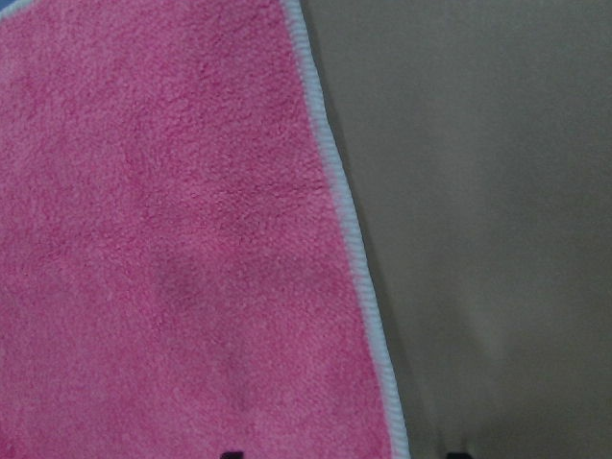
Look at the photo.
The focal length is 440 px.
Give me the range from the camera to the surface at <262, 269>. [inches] The camera is 6.5 in from the surface at <262, 269>.
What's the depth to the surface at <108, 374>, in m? Depth: 0.199 m.
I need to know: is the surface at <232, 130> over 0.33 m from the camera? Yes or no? No.
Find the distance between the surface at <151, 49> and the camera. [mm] Close to 180 mm.
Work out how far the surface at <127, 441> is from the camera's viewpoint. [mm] It's about 198 mm away.
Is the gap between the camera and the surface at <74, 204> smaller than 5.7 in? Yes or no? No.
